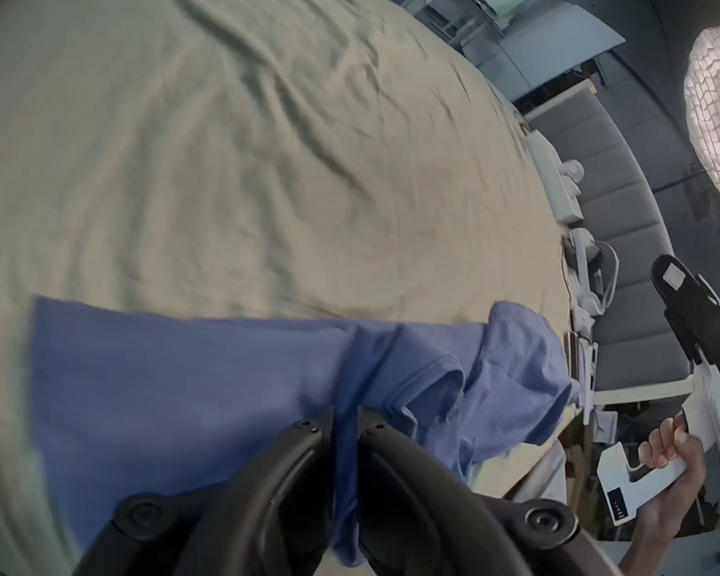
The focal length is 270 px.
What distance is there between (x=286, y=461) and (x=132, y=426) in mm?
84

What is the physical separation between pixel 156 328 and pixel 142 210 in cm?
6.3

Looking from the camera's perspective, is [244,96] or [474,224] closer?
[244,96]

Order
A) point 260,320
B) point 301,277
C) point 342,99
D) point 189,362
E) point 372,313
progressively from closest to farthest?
1. point 189,362
2. point 260,320
3. point 301,277
4. point 372,313
5. point 342,99

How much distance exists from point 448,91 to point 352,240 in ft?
1.44

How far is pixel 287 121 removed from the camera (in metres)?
0.18

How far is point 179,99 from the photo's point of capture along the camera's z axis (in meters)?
0.13

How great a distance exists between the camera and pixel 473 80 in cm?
58.6

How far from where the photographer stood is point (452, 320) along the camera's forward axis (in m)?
0.23

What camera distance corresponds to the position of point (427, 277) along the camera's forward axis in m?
0.23

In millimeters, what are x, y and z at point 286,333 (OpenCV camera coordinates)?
(-38, 23, 137)

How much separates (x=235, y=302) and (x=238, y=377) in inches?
1.51

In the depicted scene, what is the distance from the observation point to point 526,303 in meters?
0.35

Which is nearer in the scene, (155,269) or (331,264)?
(155,269)

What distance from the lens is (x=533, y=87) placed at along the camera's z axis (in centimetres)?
182.5

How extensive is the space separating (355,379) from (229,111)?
19.4 centimetres

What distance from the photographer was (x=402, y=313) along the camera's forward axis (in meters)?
0.20

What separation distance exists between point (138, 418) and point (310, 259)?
0.421ft

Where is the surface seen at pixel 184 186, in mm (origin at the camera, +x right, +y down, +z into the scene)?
(-98, -58, 126)

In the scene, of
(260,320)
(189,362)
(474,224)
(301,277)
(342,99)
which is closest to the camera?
(189,362)

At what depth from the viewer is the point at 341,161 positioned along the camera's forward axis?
0.651 ft

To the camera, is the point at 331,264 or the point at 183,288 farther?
the point at 331,264

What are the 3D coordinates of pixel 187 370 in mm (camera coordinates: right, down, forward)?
(-79, 38, 105)
